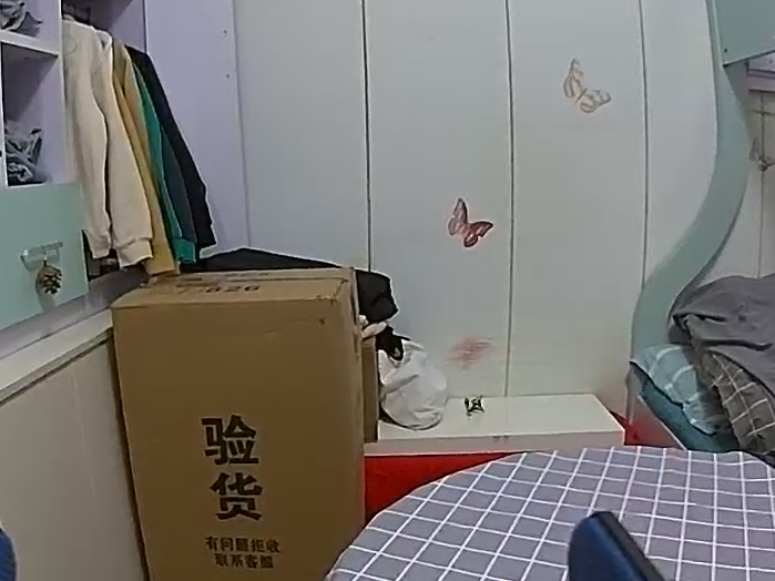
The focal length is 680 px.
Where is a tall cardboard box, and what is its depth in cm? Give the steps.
Location: (236, 368)
Endpoints: (133, 477), (362, 463)
Size in the image = √((362 − 133)² + (477 − 463)²) = 229 px
True size ≈ 46.2 cm
Distance = focal length × true size ÷ size in the image = 680 × 46.2 ÷ 229 = 137.2 cm
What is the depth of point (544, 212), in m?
1.774
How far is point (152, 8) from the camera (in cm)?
172.4
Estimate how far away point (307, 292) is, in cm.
125.3
